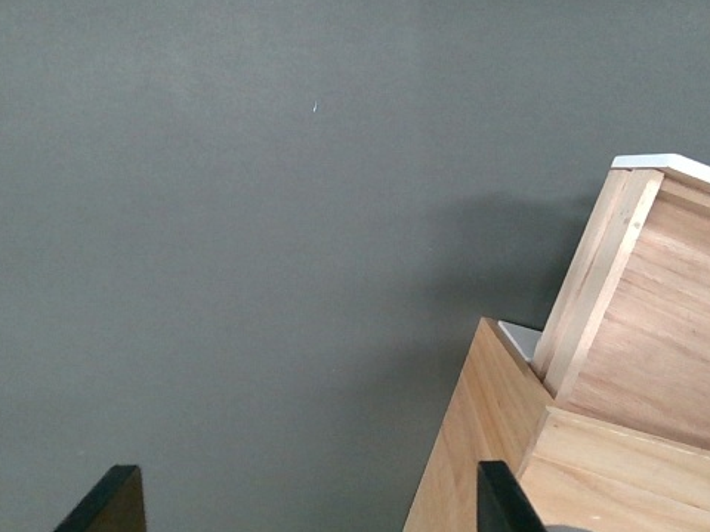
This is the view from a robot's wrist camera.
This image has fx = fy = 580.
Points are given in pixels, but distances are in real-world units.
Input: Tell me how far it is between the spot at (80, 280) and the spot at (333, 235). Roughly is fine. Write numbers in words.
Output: Two hundred fifty-four millimetres.
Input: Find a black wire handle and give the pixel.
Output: Not visible.
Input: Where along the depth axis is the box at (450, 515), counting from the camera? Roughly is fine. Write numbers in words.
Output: Four hundred seventy-six millimetres.
